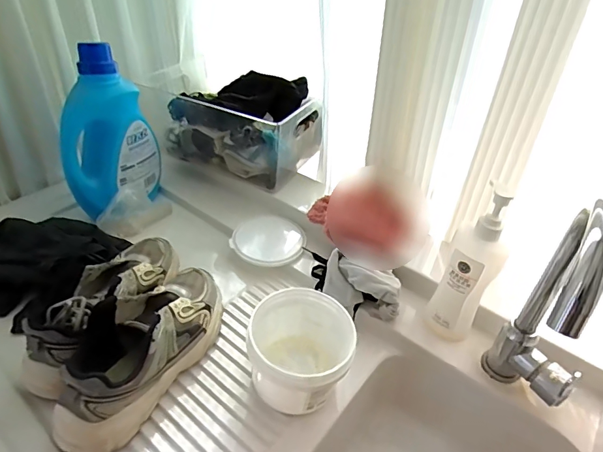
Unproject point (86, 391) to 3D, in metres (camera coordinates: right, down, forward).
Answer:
(-0.210, 0.162, 0.407)

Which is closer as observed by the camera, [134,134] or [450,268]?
[450,268]

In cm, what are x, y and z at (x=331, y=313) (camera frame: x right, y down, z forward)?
(3.7, 11.1, 52.4)

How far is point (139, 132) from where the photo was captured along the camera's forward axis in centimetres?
73.4

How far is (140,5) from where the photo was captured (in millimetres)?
828

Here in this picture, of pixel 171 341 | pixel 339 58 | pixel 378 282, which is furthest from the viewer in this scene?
pixel 339 58

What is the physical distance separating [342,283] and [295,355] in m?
0.126

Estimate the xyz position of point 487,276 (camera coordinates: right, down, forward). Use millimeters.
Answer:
(225, 61, 502)

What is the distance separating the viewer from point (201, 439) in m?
0.465

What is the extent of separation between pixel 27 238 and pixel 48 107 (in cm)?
25.3

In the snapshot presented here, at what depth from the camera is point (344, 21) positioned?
2.098 ft

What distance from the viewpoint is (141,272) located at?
1.886 feet

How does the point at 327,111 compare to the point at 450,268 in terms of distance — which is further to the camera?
the point at 327,111

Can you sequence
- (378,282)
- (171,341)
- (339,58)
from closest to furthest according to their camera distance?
(171,341)
(378,282)
(339,58)

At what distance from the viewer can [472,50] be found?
0.509 meters

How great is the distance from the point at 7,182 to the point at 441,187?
0.780m

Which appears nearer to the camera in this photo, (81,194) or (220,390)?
(220,390)

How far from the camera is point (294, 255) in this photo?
694 millimetres

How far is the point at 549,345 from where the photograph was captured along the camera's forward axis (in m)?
0.568

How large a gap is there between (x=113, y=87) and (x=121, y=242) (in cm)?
25.8

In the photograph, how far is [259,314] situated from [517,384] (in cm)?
34.9

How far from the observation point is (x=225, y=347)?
0.569 m

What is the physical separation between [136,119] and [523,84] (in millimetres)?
605
